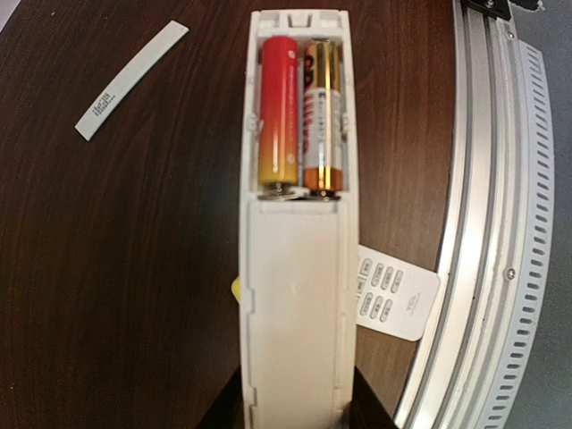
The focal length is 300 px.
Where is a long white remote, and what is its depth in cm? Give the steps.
Position in the image: (396, 290)
Opposite edges: (377, 330), (401, 260)
Apparent size = √((401 - 377)² + (330 - 260)²) = 74 px
True size ≈ 5.4 cm
Distance from the camera = focal length × true size / apparent size = 300 × 5.4 / 74 = 21.9 cm
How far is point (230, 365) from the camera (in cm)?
22.0
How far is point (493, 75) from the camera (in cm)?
24.3
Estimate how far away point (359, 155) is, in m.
0.24
